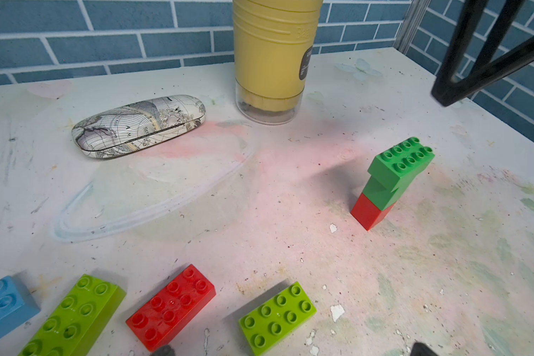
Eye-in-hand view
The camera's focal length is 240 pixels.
[INFO] the lime brick at (278, 316) side relative to gripper (left/right): left
[INFO] gripper line-up move for the yellow cup at (274, 20): 2.0 cm left, then 14.9 cm up
[INFO] lateral move to align with the lego at (59, 346): 17.1 cm left
[INFO] approach-axis distance from the fingertips to the yellow cup at (274, 20): 27.9 cm
